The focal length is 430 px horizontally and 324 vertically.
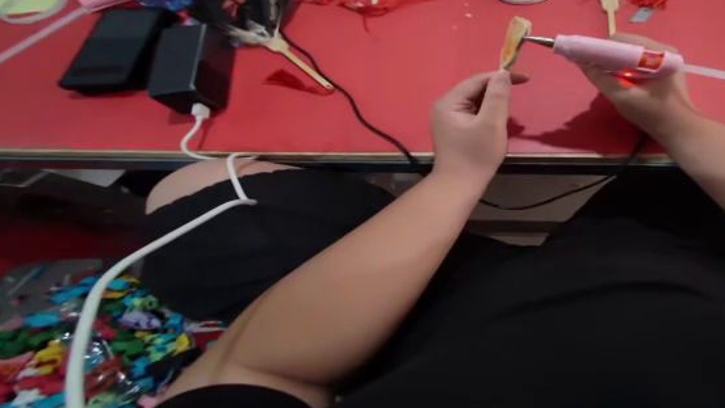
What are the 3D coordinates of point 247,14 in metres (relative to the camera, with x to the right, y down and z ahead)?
(-0.141, -0.325, 0.603)

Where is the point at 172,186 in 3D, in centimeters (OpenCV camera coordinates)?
(-15.5, -2.5, 46.7)

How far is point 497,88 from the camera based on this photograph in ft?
1.106

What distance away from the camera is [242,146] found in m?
0.530

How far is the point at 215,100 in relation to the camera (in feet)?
1.798

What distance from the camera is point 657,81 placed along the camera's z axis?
0.283 m

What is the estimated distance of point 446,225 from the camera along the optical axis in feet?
1.202

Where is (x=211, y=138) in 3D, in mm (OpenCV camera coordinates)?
(-153, -99, 551)

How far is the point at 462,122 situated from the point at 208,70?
327 millimetres

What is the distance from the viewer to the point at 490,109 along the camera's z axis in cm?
33.7

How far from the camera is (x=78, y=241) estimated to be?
1358 millimetres

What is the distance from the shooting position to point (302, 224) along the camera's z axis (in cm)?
43.6

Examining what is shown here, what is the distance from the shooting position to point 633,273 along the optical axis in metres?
0.264

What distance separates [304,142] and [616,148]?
33.0cm
